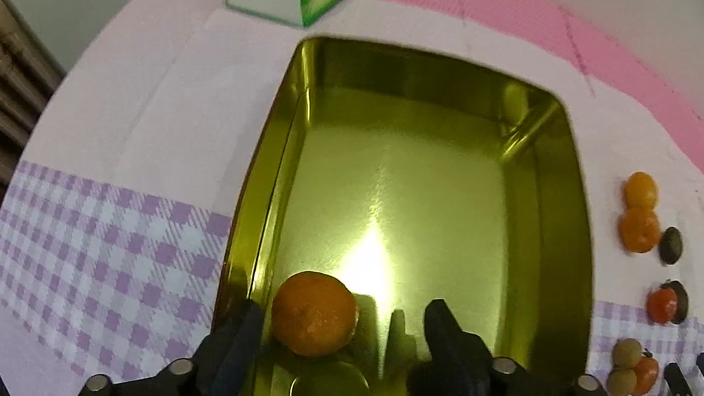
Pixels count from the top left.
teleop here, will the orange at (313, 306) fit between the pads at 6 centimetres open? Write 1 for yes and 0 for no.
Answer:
1
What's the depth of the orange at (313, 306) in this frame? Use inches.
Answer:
It's 5.1 inches away.
